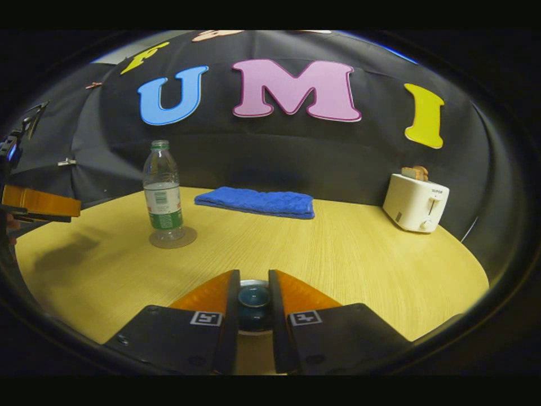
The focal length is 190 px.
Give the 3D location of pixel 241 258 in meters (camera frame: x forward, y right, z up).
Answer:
(0.300, -0.050, -0.111)

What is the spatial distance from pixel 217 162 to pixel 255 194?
0.208 meters

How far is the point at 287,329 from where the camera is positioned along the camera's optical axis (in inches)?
2.48

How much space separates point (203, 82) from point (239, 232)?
23.73 inches

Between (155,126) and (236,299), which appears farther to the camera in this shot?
(155,126)

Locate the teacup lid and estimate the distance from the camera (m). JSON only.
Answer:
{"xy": [253, 298], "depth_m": 0.103}

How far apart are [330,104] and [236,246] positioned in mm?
524

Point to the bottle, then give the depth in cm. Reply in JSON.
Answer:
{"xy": [162, 186], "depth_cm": 27.5}

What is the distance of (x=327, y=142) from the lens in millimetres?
536

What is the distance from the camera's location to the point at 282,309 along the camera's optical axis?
0.081 metres

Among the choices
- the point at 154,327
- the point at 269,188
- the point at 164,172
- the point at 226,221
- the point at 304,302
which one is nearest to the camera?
the point at 154,327

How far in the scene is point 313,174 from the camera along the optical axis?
612 mm

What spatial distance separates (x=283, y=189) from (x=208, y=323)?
62.6 cm

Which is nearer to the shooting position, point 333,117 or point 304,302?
point 304,302

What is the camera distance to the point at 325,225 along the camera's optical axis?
0.457 meters

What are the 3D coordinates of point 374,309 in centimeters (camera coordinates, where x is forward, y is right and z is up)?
(17.6, 14.8, -16.1)

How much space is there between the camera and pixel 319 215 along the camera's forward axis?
1.706 ft

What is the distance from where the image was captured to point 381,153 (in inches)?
19.85

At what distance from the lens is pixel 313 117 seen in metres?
0.499
